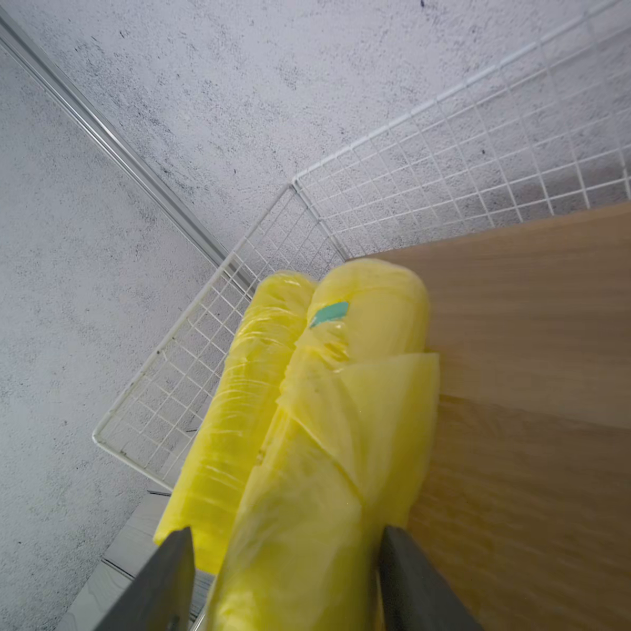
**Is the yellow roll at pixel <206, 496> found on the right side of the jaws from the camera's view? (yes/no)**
No.

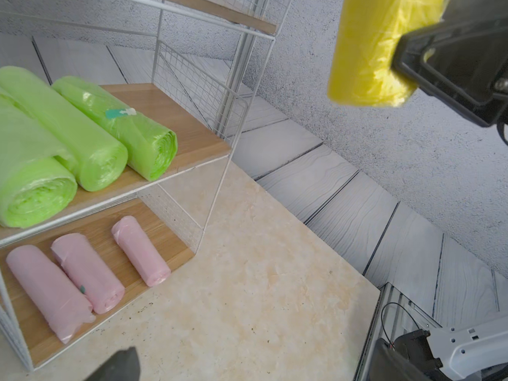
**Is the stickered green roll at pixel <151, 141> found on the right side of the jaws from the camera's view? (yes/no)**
No.

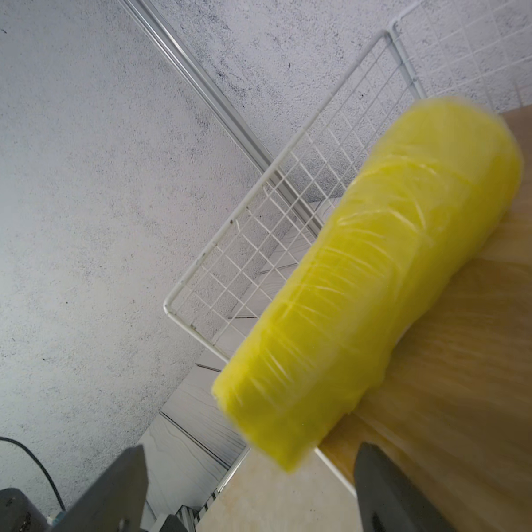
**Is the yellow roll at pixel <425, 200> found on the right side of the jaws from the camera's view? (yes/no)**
Yes.

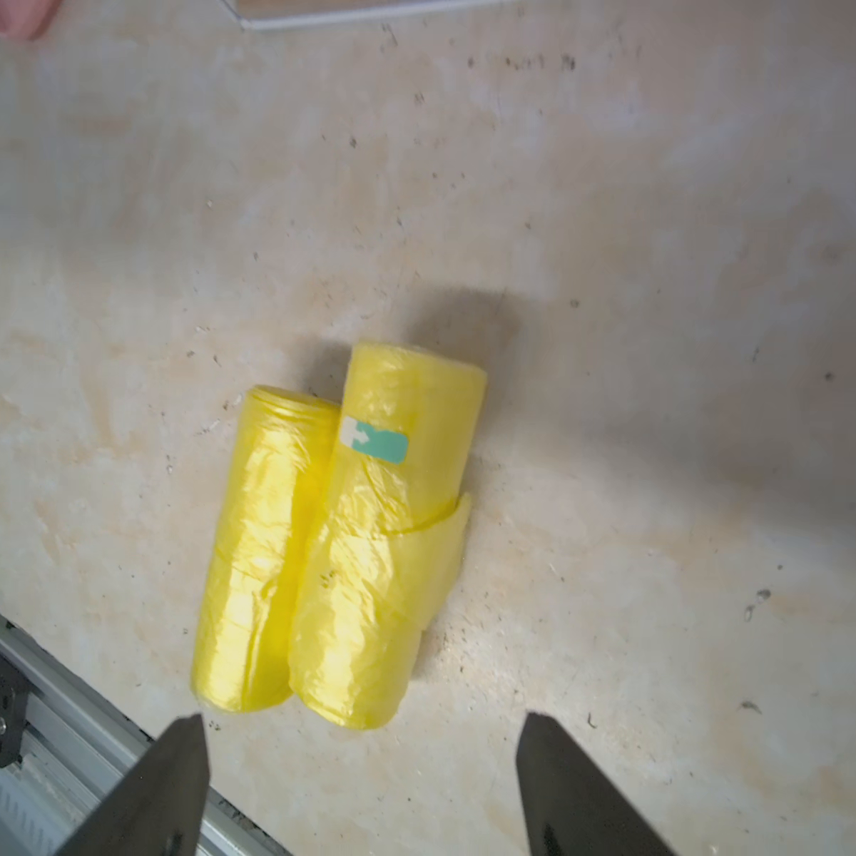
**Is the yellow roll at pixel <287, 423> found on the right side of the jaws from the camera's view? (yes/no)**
No.

